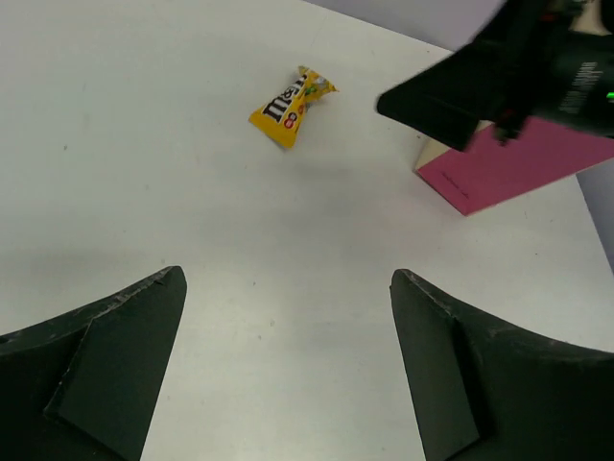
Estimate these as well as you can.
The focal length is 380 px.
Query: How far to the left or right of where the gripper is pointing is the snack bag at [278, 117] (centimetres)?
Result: Left by 2.3 cm.
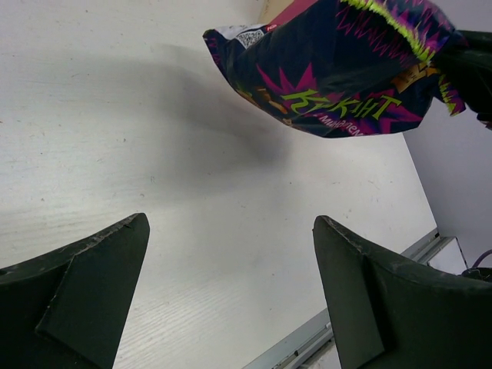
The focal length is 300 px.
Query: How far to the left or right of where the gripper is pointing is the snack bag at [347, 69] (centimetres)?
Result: Right by 7.4 cm.
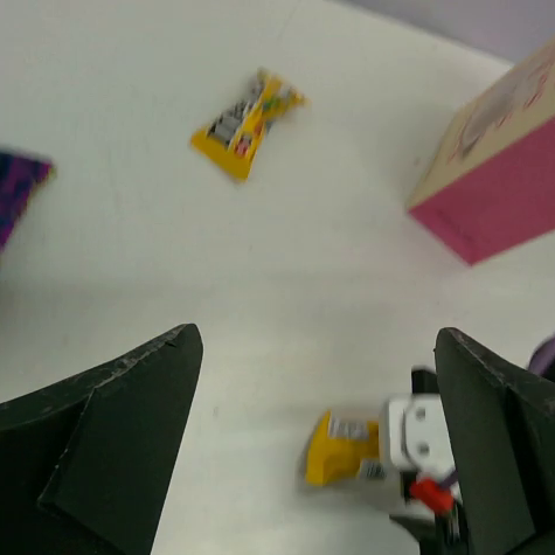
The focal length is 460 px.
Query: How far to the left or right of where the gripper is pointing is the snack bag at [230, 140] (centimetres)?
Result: Left by 9.3 cm.
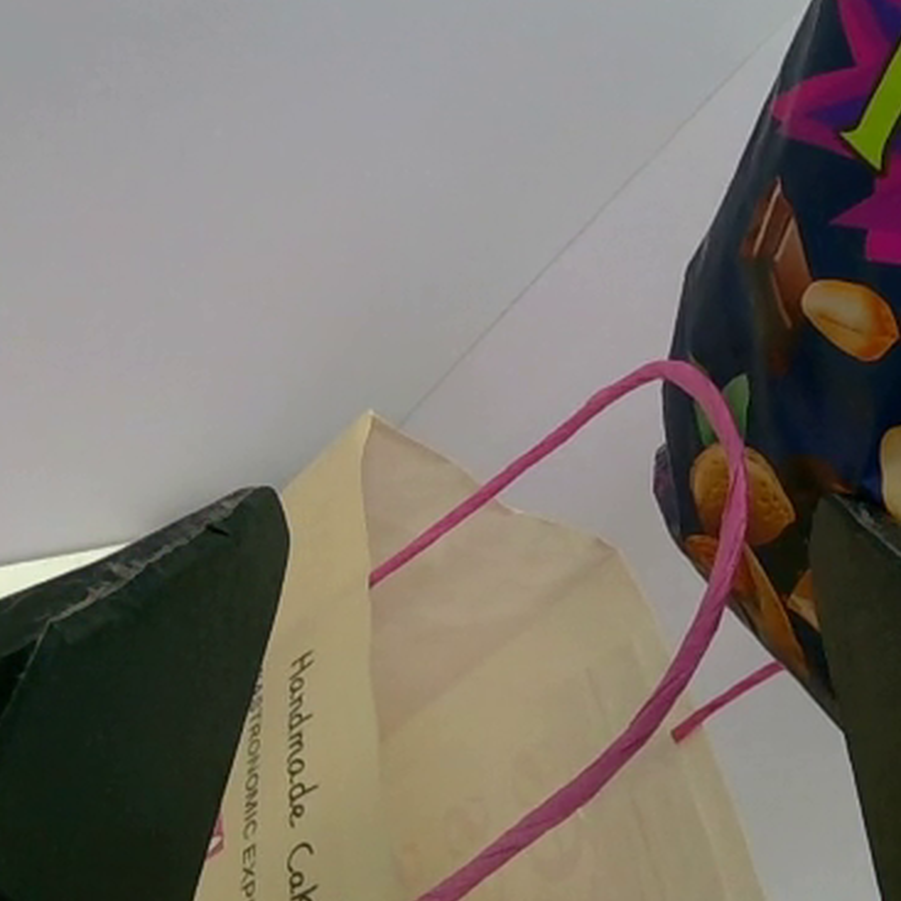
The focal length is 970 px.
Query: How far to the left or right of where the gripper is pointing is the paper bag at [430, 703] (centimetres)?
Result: Left by 4.5 cm.
